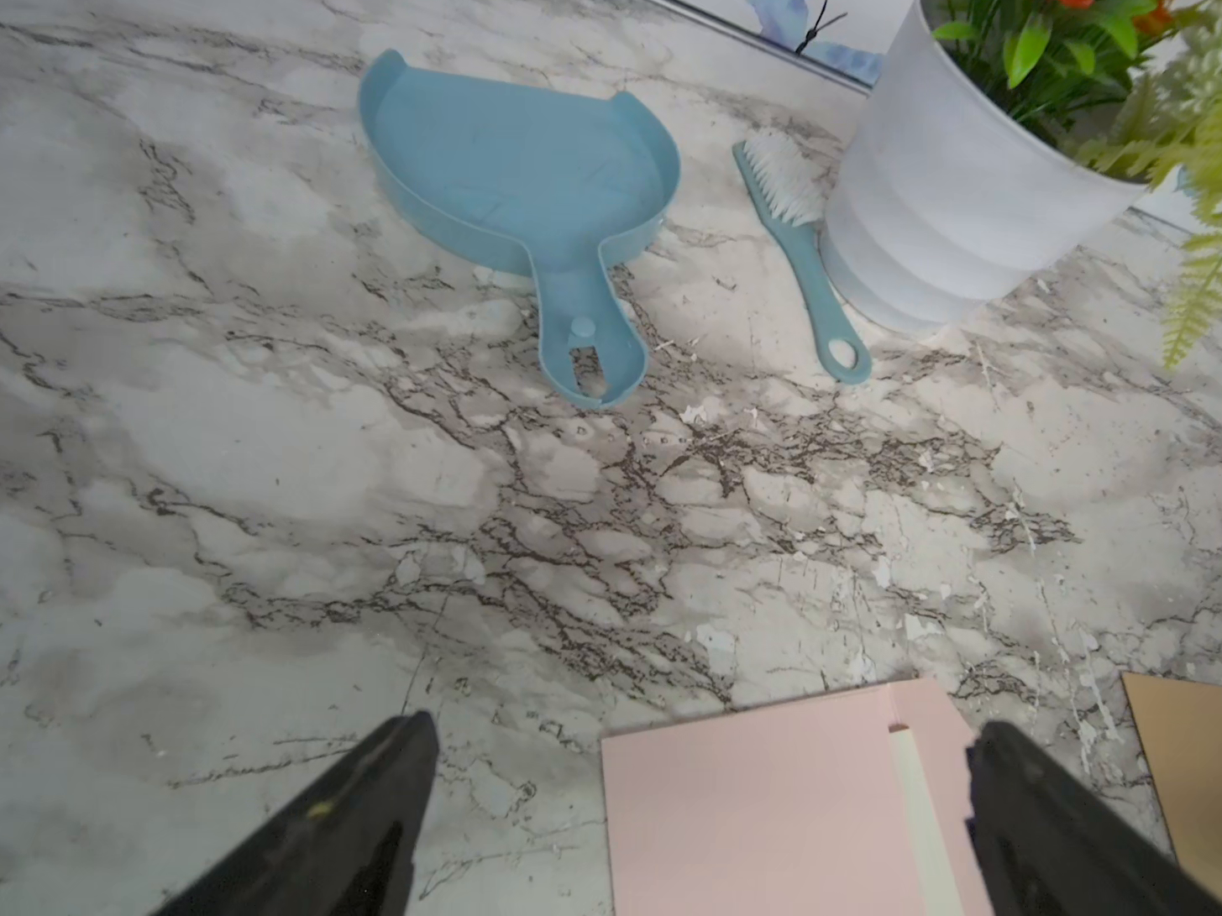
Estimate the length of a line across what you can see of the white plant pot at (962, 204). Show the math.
Real size: about 10.7 cm
Edges: (836, 285), (1006, 115)
Apparent size = sqrt((1006 - 836)^2 + (285 - 115)^2) = 240 px
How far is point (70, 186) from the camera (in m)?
0.20
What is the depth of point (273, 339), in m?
0.20
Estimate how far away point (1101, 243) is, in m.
0.45
